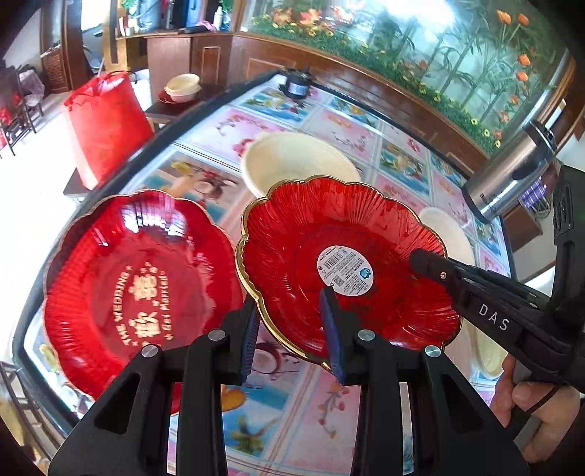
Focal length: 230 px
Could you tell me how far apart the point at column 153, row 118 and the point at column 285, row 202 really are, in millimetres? Roughly 930 millimetres.
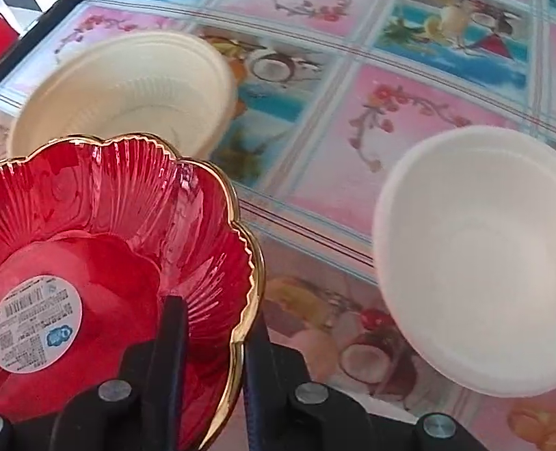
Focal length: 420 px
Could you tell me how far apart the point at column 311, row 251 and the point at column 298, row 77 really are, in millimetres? Roughly 131 millimetres.
